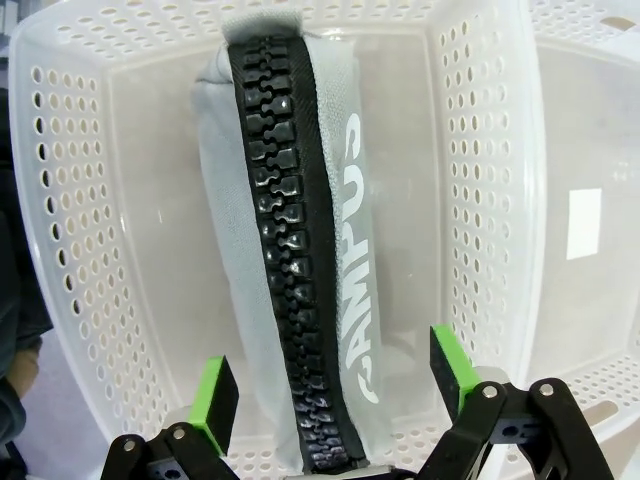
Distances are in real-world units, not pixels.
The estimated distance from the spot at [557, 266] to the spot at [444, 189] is 111 millimeters.
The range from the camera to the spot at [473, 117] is 154 millimeters.
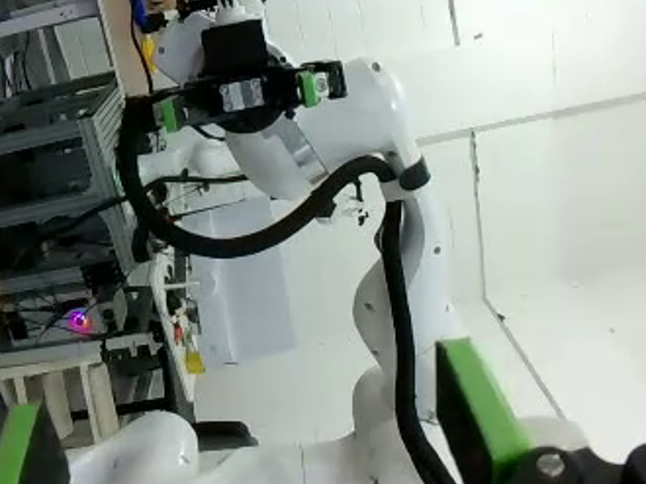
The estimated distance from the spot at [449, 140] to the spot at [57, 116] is 2818 millimeters.
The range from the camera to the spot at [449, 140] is 4682 millimeters.
